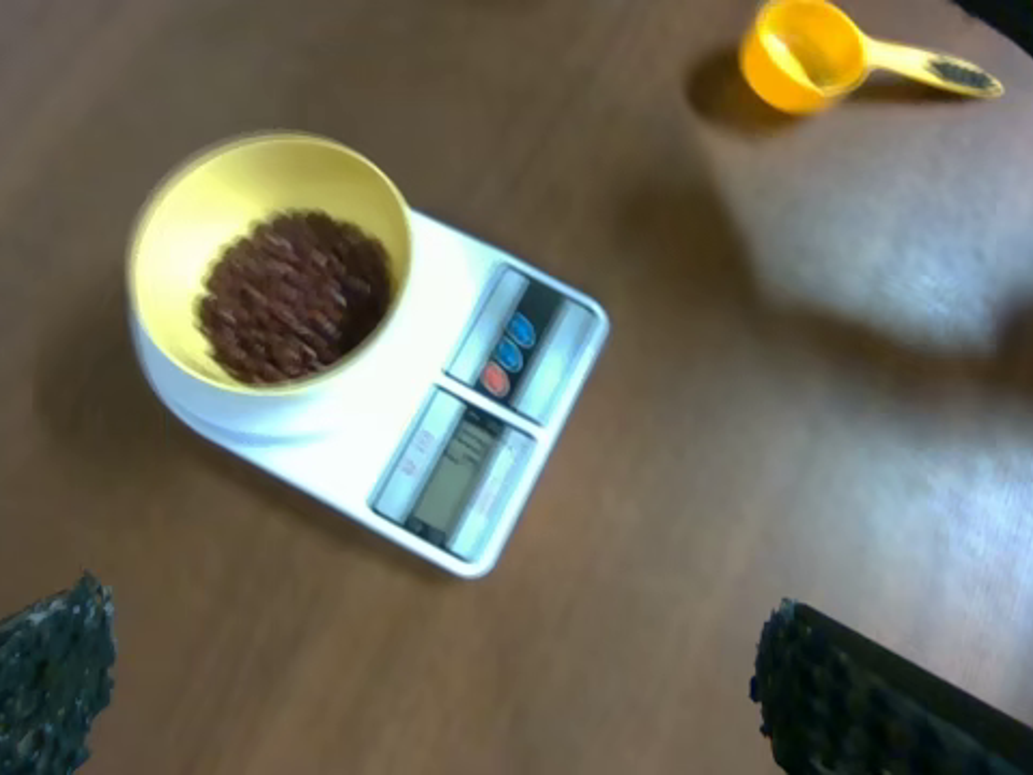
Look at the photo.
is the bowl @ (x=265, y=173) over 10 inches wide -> no
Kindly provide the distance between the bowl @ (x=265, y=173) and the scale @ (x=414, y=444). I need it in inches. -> 5.7 inches
